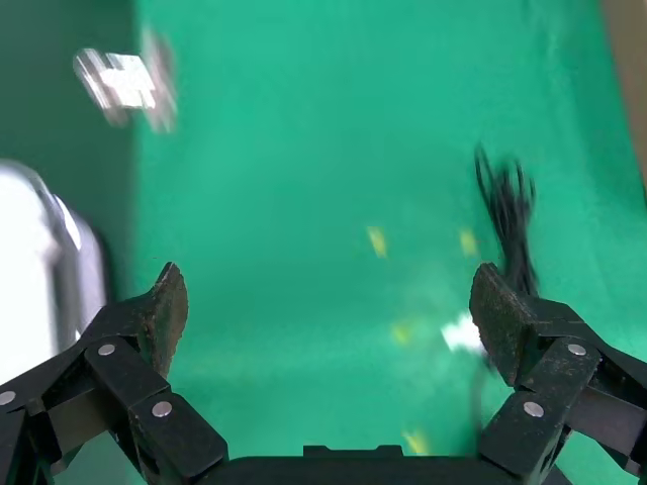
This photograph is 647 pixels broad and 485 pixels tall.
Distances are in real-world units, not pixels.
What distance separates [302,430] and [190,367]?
82 millimetres

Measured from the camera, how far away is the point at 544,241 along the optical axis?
1.067 ft

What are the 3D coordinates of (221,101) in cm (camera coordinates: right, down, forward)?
(-7.4, -10.2, 31.6)

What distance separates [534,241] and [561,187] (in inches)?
1.93

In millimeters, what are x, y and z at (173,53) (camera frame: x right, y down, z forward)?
(-111, -139, 318)

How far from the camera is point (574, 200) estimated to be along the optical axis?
335 millimetres

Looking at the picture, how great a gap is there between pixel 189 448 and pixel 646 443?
9.1 centimetres

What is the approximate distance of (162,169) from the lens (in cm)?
30.0

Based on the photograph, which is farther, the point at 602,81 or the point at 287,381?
the point at 602,81

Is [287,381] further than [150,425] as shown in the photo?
Yes

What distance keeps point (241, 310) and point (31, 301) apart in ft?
0.428

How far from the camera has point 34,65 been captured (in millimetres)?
304

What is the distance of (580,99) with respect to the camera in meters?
0.354

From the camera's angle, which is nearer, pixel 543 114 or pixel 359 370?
pixel 359 370

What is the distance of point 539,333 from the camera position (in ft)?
0.358

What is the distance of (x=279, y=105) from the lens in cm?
32.1

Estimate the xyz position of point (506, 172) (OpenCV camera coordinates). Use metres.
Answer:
(0.135, -0.052, 0.333)

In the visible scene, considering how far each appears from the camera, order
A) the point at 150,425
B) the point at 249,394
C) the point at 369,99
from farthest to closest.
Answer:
the point at 369,99 → the point at 249,394 → the point at 150,425

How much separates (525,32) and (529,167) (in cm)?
11.3

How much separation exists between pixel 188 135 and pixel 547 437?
0.288 meters

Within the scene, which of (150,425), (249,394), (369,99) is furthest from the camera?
(369,99)

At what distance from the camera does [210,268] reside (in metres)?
0.291

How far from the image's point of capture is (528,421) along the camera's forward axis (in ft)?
0.260
